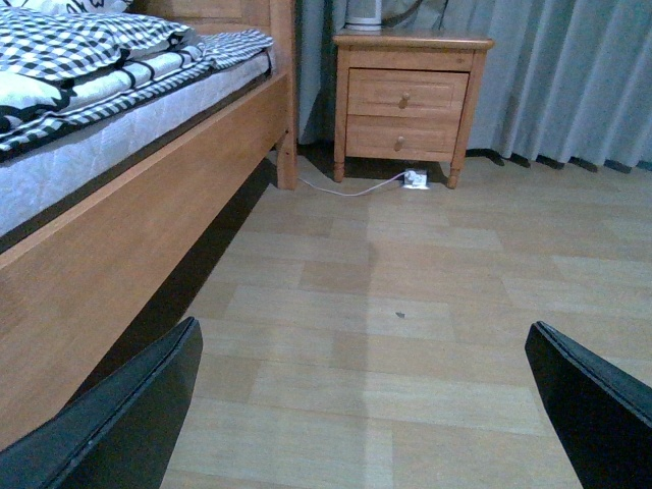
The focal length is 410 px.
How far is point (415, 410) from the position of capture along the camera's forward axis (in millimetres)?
675

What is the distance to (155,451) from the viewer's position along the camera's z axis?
7.9 cm

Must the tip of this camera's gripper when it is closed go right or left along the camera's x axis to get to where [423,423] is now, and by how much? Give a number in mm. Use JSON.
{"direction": "right", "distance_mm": 149}

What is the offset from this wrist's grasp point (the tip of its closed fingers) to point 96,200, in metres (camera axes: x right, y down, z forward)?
(-0.249, -0.074, 0.322)

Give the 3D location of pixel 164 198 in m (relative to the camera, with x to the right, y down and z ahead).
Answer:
(-0.223, -0.072, 0.561)

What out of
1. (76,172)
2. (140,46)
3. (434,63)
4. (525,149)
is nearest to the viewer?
(76,172)

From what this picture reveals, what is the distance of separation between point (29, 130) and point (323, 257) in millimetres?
768

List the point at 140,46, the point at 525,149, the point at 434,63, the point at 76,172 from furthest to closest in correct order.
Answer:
the point at 525,149, the point at 434,63, the point at 140,46, the point at 76,172

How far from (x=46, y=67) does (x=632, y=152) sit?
6.288 feet

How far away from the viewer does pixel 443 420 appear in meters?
0.658

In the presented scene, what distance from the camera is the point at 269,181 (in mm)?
1499

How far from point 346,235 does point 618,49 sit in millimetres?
1233

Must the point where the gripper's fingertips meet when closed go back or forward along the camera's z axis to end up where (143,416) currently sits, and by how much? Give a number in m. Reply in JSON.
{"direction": "back", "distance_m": 0.028}

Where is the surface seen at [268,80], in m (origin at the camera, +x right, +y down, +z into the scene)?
(-0.158, -0.467, 1.117)

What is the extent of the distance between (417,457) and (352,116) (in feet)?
3.518

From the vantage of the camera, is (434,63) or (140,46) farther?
(434,63)

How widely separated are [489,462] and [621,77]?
1.552 meters

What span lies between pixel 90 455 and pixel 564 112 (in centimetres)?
187.8

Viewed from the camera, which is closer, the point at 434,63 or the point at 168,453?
the point at 168,453

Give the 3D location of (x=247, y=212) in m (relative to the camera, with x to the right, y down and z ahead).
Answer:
(-0.246, -0.119, 1.275)

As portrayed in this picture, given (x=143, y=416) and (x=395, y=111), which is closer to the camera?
(x=143, y=416)

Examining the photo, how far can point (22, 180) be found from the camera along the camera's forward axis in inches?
13.60

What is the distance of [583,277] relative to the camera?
1016mm

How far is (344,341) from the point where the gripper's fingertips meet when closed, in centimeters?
72.9

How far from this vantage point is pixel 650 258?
1.105 metres

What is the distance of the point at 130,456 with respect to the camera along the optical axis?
0.071 m

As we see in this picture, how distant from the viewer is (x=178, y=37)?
2.216 ft
